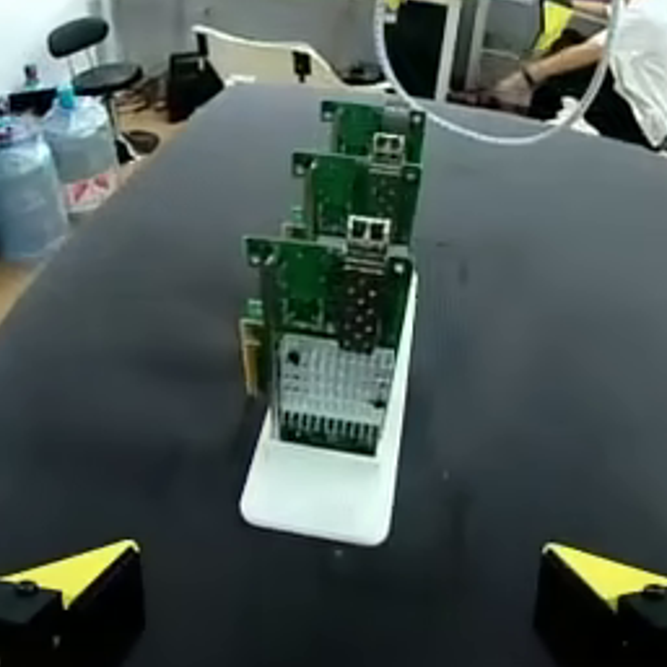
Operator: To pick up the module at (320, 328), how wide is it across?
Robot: 0.06 m.
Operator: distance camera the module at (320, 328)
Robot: 0.22 m.
